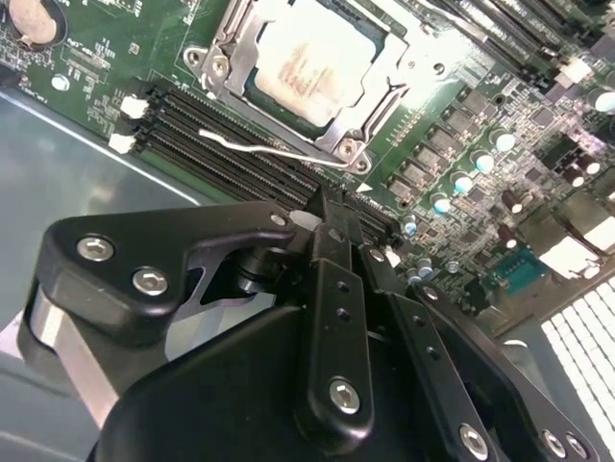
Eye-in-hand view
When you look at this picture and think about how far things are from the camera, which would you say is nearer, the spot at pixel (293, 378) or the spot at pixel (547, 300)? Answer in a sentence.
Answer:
When the spot at pixel (293, 378) and the spot at pixel (547, 300) are compared by distance to the camera, the closer is the spot at pixel (293, 378).
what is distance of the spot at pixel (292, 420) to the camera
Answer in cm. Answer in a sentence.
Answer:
The z-distance from the camera to the spot at pixel (292, 420) is 6.2 centimetres.
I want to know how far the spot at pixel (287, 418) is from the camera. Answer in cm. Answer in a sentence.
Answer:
The scene depth at the spot at pixel (287, 418) is 6.2 centimetres.
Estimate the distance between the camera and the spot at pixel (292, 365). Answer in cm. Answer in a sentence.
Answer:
Seen from the camera, the spot at pixel (292, 365) lies at a depth of 7.2 centimetres.
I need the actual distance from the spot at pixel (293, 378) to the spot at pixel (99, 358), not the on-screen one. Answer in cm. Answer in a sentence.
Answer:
The actual distance between the spot at pixel (293, 378) and the spot at pixel (99, 358) is close to 3.3 centimetres.
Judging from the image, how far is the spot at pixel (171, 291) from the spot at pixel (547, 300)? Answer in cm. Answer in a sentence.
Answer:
The actual distance between the spot at pixel (171, 291) and the spot at pixel (547, 300) is close to 19.7 centimetres.
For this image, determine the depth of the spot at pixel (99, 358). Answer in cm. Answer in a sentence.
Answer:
Along the camera's viewing axis, the spot at pixel (99, 358) is 6.3 centimetres out.
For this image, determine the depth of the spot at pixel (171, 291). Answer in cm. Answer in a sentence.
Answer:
The spot at pixel (171, 291) is at a depth of 7.0 centimetres.
